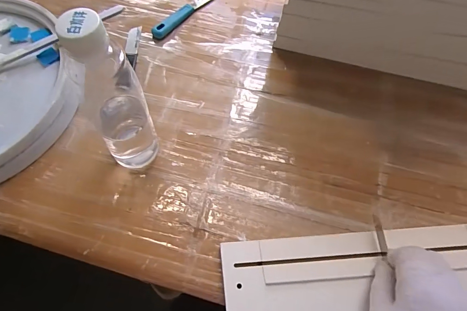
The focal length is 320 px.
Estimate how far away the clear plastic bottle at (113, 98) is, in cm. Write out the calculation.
Edge pixels: (77, 7), (140, 168)
True size ≈ 16.2 cm
Apparent size = √((140 - 77)² + (168 - 7)²) = 173 px
Distance from the camera = focal length × true size / apparent size = 320 × 16.2 / 173 = 30.0 cm
